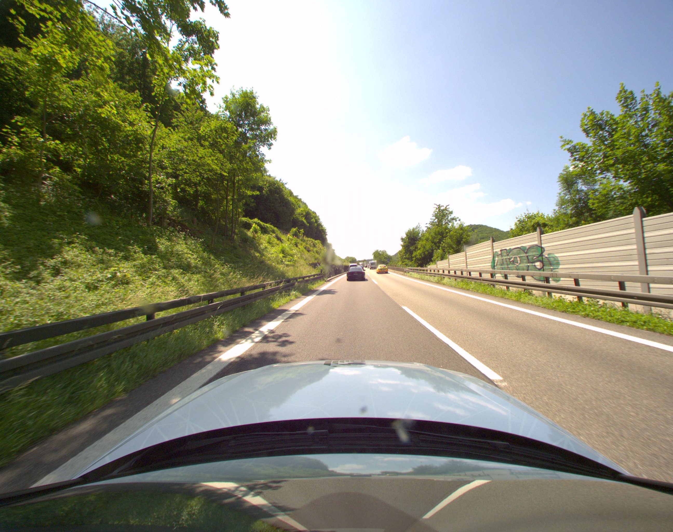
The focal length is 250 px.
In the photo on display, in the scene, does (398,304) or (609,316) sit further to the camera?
(398,304)

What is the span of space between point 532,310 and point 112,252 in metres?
16.0

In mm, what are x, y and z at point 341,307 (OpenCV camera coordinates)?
(1, 1551, 9135)

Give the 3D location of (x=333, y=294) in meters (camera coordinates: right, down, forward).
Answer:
(-0.40, 1.61, 13.76)

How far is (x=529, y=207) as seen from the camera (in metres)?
23.8

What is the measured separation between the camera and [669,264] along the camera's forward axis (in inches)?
277

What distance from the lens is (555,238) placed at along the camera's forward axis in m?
10.9

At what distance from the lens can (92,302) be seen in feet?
21.8

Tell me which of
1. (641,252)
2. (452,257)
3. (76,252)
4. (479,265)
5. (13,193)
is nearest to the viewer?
(641,252)

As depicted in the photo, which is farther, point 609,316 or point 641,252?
point 641,252

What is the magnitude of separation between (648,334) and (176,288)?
13.6m

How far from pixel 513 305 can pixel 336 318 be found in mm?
6720

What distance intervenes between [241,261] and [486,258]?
53.8 ft

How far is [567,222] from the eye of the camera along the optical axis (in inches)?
529

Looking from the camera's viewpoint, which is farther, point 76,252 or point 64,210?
point 64,210

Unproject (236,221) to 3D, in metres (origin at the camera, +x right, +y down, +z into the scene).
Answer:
(-10.57, -4.32, 25.41)

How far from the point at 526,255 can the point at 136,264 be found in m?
18.1

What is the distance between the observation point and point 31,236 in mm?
9124

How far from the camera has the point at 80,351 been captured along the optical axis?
3.12m

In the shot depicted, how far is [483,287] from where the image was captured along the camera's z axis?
13.3 m

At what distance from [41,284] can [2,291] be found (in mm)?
1075

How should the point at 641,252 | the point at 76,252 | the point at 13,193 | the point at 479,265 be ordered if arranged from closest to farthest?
the point at 641,252
the point at 76,252
the point at 13,193
the point at 479,265

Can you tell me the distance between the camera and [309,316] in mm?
7602
